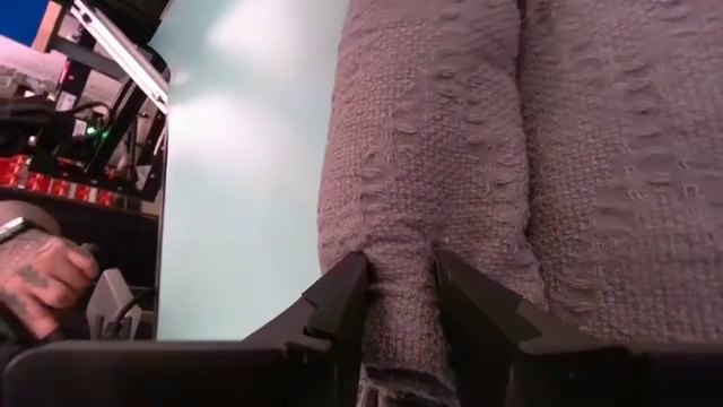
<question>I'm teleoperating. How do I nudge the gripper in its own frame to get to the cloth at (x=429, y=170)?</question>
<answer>right by 1.0 cm, then up by 2.7 cm, then forward by 1.1 cm</answer>
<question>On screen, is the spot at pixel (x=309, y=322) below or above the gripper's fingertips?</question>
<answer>below</answer>
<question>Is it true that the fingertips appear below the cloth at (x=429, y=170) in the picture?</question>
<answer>yep</answer>
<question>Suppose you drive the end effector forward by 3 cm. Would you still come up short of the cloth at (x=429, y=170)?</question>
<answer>nope</answer>
